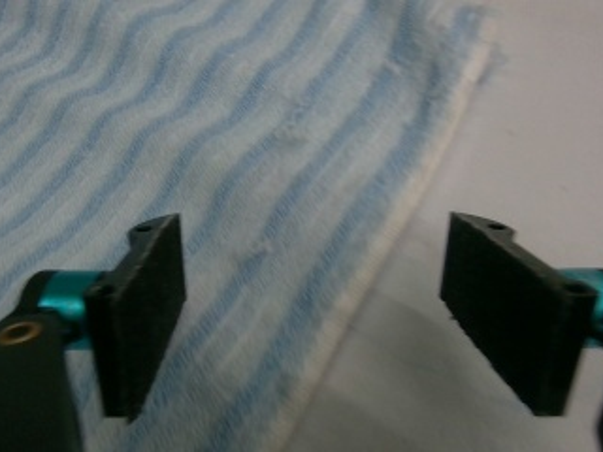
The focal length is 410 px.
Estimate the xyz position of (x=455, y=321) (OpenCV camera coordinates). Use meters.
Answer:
(0.040, 0.025, 0.110)

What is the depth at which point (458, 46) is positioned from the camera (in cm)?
15.5

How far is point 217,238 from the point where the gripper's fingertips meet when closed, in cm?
2.7

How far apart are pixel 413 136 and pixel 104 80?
0.387 ft

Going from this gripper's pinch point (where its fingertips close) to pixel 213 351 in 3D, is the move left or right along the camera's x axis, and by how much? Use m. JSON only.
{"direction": "left", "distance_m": 0.024}

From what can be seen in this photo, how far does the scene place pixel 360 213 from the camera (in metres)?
0.12

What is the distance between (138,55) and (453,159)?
12.6 cm

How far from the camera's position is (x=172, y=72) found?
0.15 meters

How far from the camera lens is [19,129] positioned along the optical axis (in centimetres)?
14.4

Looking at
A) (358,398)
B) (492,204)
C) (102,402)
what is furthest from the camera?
(492,204)

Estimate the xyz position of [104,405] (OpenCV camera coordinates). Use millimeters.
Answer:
(-32, 29, 64)

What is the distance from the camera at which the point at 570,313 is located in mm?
66

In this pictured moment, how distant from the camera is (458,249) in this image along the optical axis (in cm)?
9.0

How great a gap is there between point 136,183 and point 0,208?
4.6cm

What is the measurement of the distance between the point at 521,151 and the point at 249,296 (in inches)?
3.77

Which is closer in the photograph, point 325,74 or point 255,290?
point 255,290

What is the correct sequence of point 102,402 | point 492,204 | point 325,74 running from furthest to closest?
1. point 325,74
2. point 492,204
3. point 102,402

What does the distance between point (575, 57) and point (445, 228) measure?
0.284 ft

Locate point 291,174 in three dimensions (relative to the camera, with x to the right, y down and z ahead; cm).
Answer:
(-0.4, -1.7, 13.2)

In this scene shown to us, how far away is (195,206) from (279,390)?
61 mm

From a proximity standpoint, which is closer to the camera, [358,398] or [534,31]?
[358,398]

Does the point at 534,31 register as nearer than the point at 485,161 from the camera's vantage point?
No

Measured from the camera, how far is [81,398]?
0.09m

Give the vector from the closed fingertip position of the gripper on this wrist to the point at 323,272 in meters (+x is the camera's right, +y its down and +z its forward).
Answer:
(0.006, 0.007, 0.004)

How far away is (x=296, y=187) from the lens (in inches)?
5.10

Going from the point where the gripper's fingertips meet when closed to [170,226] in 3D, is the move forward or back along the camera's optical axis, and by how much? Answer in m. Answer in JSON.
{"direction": "back", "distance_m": 0.023}

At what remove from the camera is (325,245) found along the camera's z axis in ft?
0.39
